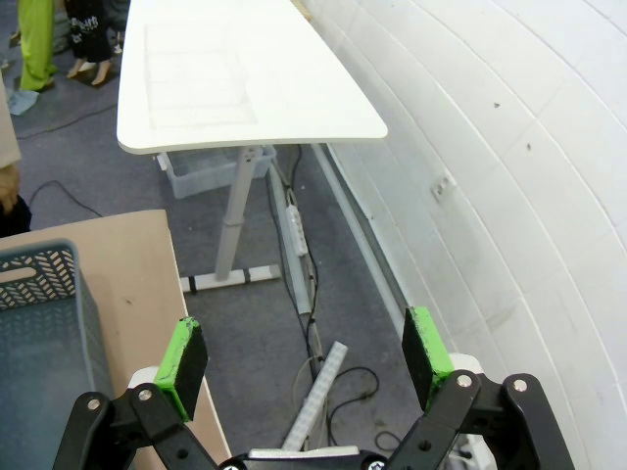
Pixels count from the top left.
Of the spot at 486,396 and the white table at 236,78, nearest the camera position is the spot at 486,396.
